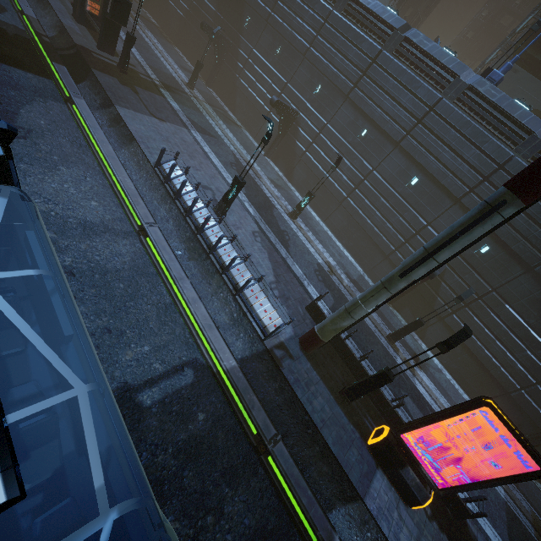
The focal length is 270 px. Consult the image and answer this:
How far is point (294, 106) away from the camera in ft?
82.2

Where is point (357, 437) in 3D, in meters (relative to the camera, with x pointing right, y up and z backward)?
(3.55, -6.77, -10.97)

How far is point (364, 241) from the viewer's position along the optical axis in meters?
22.8

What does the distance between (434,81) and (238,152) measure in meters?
15.1

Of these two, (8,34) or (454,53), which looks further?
(454,53)

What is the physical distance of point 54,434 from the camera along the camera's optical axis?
3.60m

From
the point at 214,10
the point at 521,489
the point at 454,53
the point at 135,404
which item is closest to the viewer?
the point at 135,404

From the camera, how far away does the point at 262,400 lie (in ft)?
34.4

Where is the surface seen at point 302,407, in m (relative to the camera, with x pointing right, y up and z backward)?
(1.22, -5.26, -10.41)

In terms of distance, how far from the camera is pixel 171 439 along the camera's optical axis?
26.5 feet

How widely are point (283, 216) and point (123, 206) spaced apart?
11062 mm

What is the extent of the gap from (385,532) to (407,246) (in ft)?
56.1

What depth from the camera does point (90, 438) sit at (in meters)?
2.92

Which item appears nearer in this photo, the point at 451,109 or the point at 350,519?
the point at 350,519

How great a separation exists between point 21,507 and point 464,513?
49.9 ft

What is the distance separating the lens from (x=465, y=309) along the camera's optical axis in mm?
18969

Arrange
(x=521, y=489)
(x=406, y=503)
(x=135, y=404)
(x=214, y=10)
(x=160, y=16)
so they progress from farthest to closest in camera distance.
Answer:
1. (x=160, y=16)
2. (x=214, y=10)
3. (x=521, y=489)
4. (x=406, y=503)
5. (x=135, y=404)

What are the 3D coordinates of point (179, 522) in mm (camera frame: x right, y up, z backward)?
(-2357, -6544, -7016)

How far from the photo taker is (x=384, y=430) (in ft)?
36.0

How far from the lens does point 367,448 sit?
10.9 m

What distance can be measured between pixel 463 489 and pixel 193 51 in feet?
143

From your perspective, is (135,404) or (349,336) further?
(349,336)

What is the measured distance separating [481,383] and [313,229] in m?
16.4
